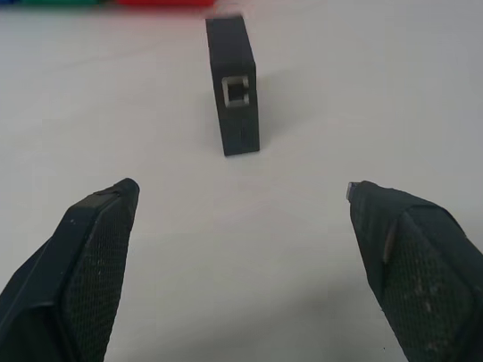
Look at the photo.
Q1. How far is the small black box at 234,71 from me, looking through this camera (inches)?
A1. 6.3 inches.

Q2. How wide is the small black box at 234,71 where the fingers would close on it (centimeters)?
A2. 1.9 centimeters.

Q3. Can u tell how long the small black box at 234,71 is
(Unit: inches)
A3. 2.9 inches.

